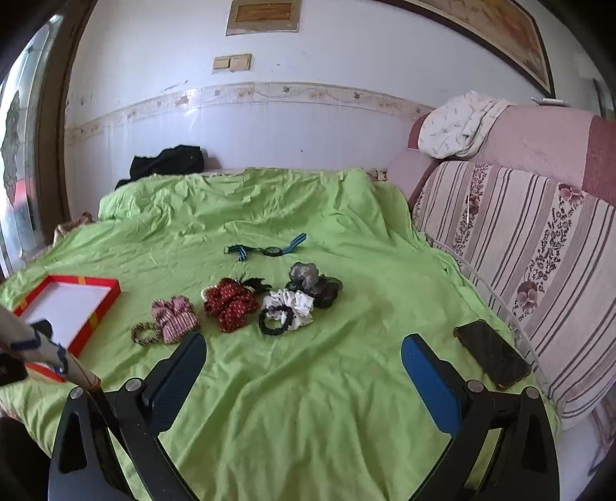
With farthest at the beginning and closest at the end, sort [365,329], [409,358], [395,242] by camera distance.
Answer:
1. [395,242]
2. [365,329]
3. [409,358]

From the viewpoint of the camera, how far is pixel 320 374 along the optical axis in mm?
283

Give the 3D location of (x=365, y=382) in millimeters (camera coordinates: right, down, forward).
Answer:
(77, 145, 262)

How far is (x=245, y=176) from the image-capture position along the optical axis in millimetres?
694

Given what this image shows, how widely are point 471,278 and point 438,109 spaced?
576mm

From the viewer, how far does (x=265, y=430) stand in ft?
0.66

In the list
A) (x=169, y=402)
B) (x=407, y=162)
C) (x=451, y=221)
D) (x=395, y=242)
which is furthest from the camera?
(x=407, y=162)

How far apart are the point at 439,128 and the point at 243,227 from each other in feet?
2.23

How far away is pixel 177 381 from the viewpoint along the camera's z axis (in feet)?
0.24

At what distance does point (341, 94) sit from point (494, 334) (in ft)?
3.29

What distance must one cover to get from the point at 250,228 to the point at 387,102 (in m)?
0.82

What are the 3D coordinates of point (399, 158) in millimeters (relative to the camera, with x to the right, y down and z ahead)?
(414, -467, 890)

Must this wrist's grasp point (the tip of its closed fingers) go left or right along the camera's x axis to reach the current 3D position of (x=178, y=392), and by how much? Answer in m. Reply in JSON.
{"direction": "left", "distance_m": 0.049}

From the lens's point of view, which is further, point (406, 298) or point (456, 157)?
point (456, 157)

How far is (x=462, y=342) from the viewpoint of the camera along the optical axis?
0.31 meters

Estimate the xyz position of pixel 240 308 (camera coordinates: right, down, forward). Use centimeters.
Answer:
(-9.8, 6.5, 35.4)

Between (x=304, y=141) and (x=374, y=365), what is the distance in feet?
2.96

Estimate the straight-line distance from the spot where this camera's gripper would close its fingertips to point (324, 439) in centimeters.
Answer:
15.8

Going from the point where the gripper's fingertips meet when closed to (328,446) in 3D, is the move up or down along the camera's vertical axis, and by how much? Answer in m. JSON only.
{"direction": "down", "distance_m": 0.146}

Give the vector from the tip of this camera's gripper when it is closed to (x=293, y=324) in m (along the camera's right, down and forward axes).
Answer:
(-0.017, 0.053, 0.228)

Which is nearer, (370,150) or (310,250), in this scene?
(310,250)

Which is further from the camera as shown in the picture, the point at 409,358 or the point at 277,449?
the point at 277,449

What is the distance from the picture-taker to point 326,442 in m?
0.19

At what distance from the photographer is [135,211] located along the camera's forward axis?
26.33 inches

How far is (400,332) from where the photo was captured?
352 millimetres

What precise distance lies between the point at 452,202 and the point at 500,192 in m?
0.17

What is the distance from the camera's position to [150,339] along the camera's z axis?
0.30 metres
